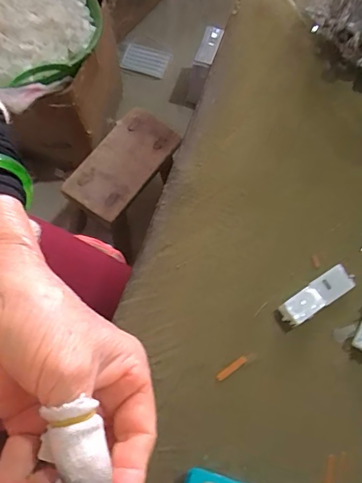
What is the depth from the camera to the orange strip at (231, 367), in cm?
26.9
